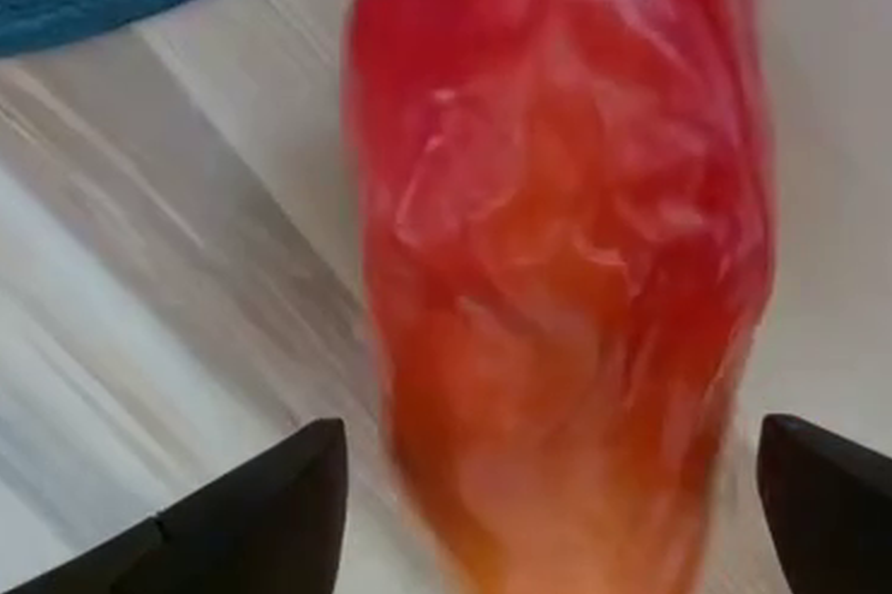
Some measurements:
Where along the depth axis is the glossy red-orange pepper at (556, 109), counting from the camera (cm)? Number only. 9.7
